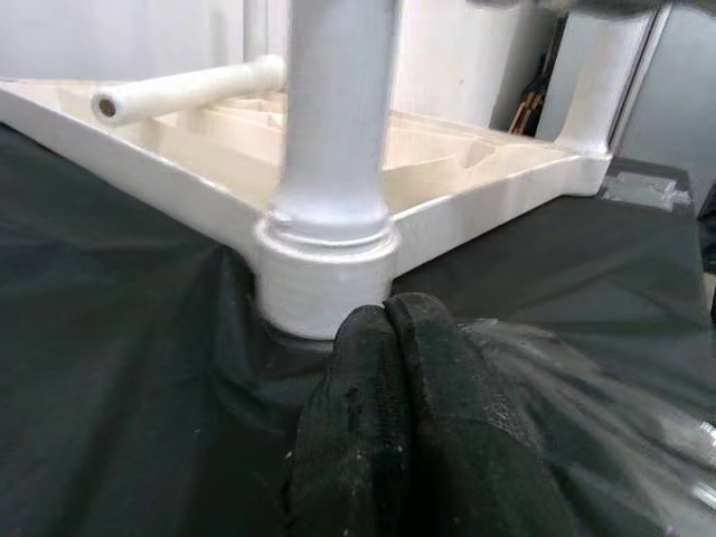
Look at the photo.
**So how far away from us is the surface at (217, 198) in this picture in mm? Number only.**
210

**So how far away from us is the surface at (272, 250) in this picture in mm? Number only.**
163

**So how far away from us is the surface at (444, 234) in this picture in mm? Number only.**
244

**So how far away from us is the surface at (349, 216) in this picture in mm? Number only.**
155

**So how far away from us is the surface at (151, 460) in this picture in mm? Number only.**
117

**So how far away from us is the surface at (144, 502) in this picture in mm? Number only.**
107

**Quick one: depth of the surface at (333, 97) in mm? Number only.**
142

**Based on this photo, what's the distance between the surface at (272, 250) and the surface at (444, 234) in mm? Number only.**
113

